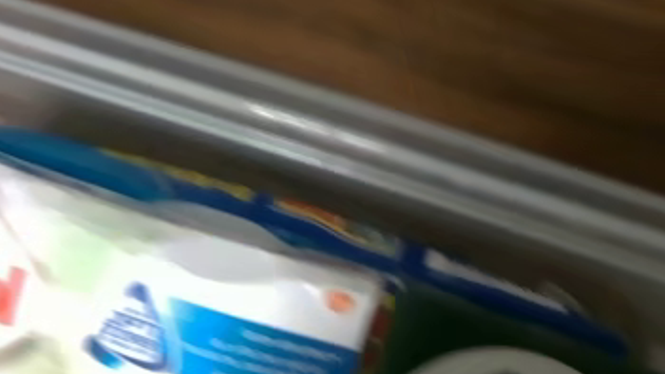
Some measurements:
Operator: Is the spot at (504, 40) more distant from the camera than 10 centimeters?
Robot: Yes
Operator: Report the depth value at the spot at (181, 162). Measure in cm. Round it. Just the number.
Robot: 18
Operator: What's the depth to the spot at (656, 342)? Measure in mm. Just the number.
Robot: 158
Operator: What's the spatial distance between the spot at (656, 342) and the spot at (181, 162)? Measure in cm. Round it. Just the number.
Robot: 14
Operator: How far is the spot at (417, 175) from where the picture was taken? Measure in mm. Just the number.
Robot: 171
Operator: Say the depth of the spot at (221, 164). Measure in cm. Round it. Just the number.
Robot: 18
